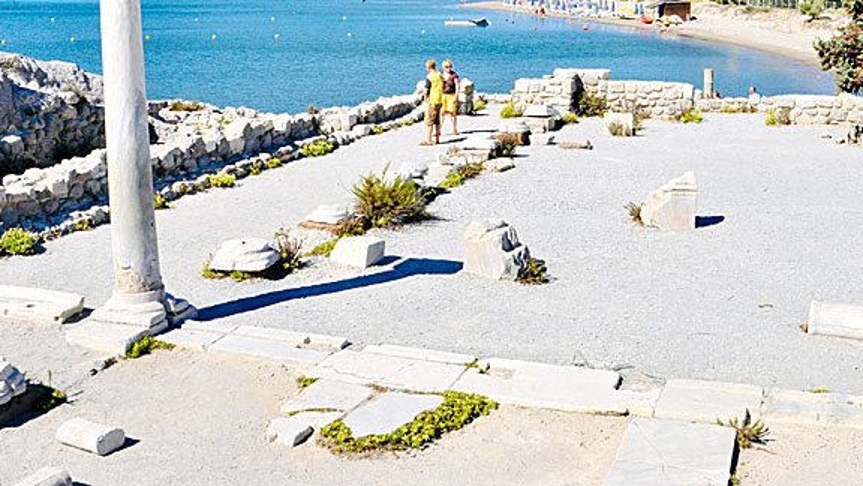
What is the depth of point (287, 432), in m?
6.125
